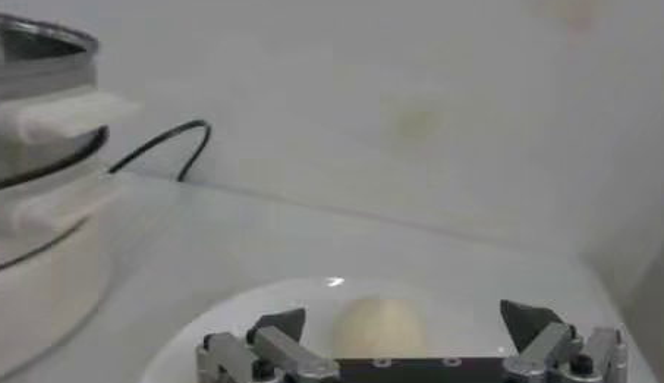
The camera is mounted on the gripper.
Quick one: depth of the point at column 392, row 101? 59.4 cm
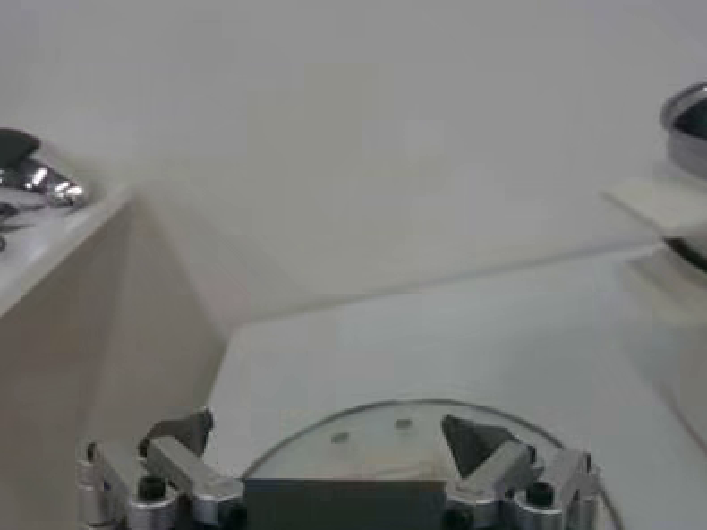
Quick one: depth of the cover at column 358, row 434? 48.1 cm
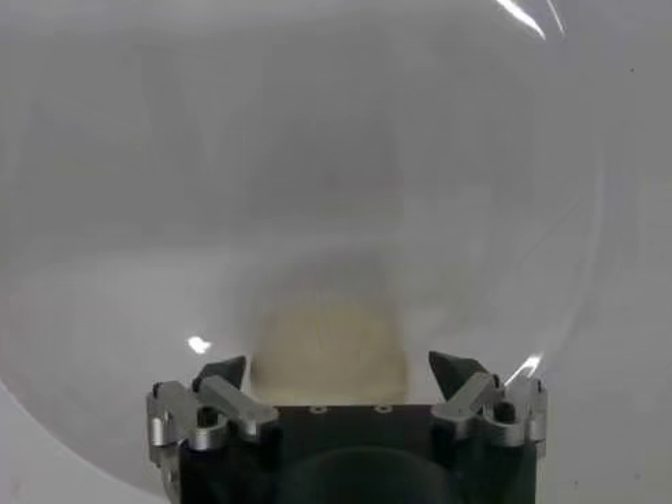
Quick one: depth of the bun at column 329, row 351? 23.6 cm
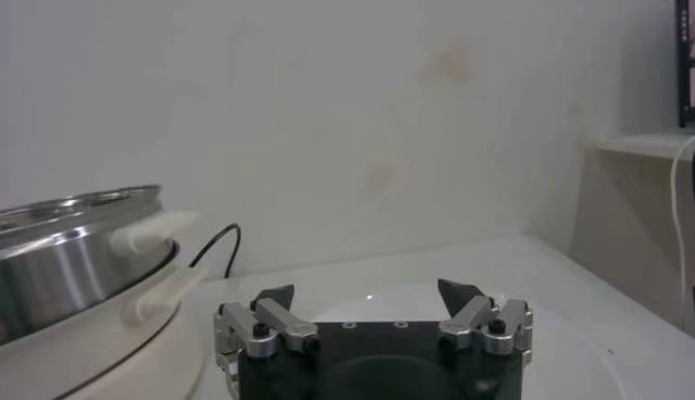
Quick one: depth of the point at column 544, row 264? 54.5 cm
